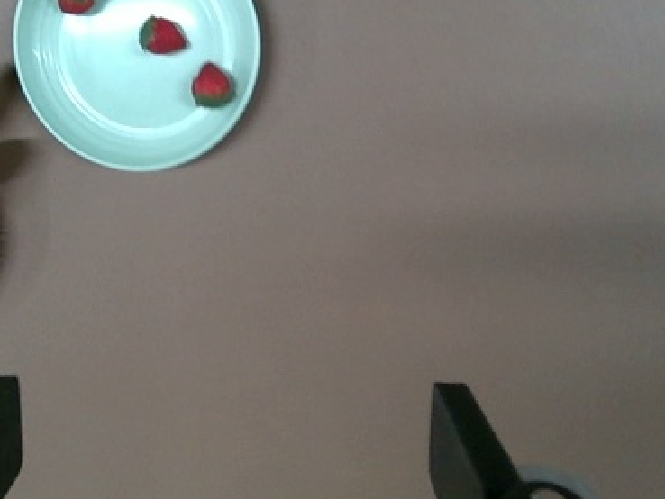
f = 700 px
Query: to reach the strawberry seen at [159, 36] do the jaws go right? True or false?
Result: False.
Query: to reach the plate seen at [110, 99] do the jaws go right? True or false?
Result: False.
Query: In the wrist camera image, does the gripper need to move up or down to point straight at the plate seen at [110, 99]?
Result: Up.
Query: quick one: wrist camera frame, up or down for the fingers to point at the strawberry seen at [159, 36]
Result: Up.
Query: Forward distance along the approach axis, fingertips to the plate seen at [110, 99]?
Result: ~0.417 m.
